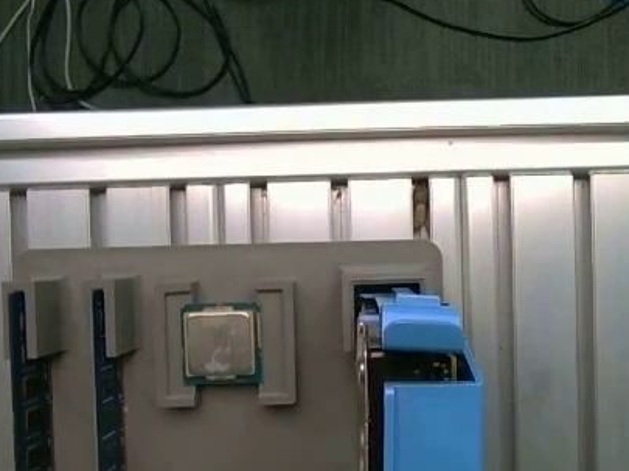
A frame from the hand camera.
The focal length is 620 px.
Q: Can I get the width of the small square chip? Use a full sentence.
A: From the image, the width of the small square chip is estimated at 3.5cm.
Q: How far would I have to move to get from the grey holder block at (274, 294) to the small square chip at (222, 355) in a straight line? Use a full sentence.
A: The segment joining the grey holder block at (274, 294) and the small square chip at (222, 355) has a length of 3.6cm.
